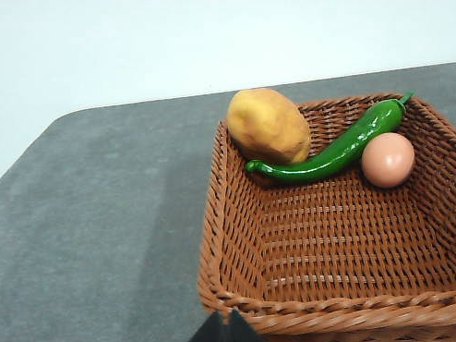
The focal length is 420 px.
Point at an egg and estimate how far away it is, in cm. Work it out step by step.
Pixel: (388, 157)
Opposite edges: (387, 133), (387, 187)
Size in the image = 187 - 133 = 54 px
True size ≈ 4.8 cm
Depth = focal length × true size / size in the image = 420 × 4.8 / 54 = 37.3 cm
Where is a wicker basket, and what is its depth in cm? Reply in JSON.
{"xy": [339, 263], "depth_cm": 29.8}
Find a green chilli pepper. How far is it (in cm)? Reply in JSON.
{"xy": [381, 117], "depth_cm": 38.4}
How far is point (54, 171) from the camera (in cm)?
51.7
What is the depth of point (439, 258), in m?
0.291
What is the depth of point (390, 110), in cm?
38.6
